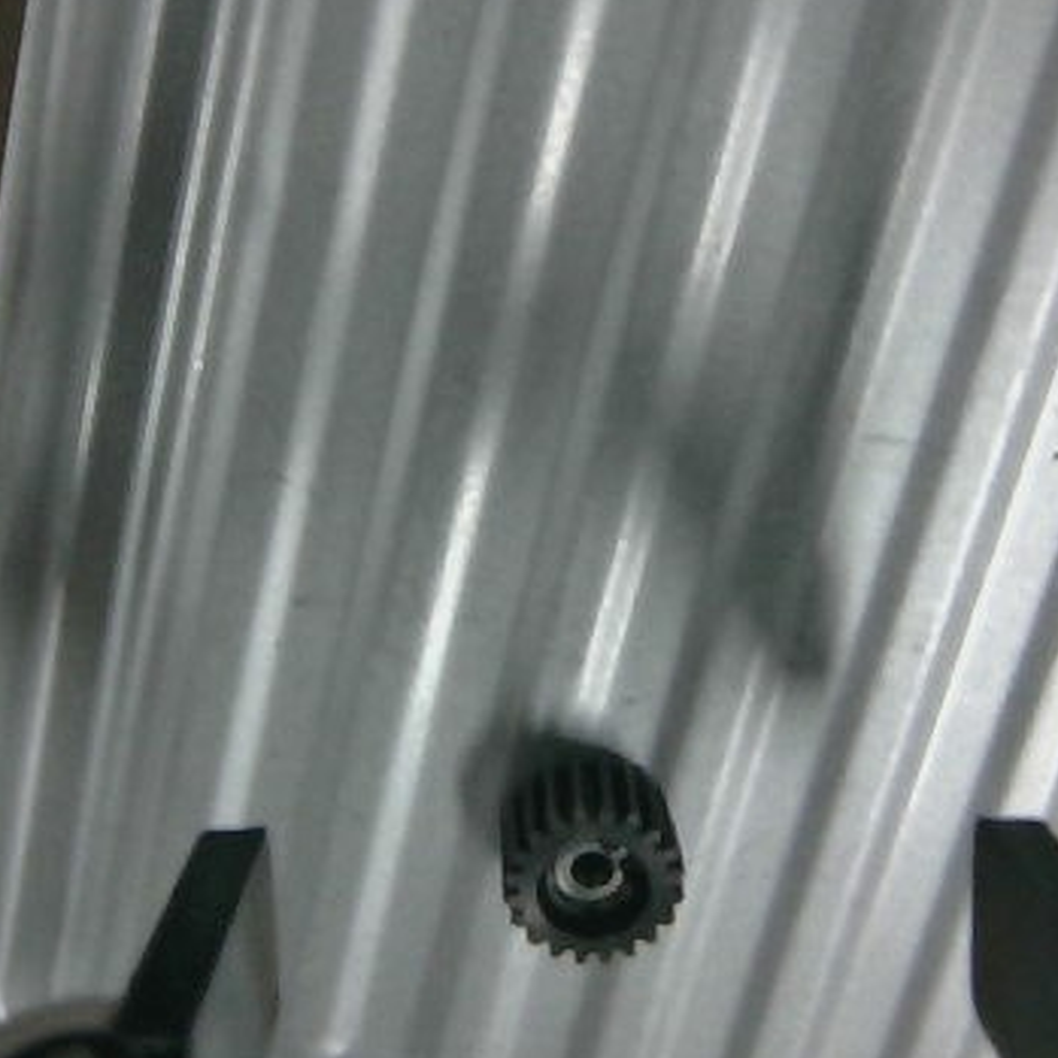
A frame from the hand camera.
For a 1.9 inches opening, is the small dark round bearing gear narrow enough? Yes.
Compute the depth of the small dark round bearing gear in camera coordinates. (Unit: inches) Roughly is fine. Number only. 7
